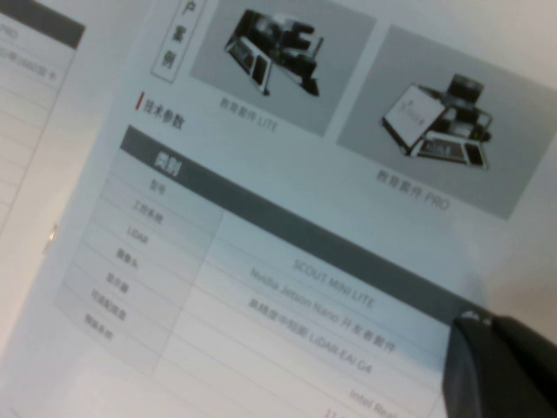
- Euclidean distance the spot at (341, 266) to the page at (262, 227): 0.023 m
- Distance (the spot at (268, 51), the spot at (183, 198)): 0.045 m
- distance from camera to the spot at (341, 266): 0.130 m
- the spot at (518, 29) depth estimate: 0.120 m
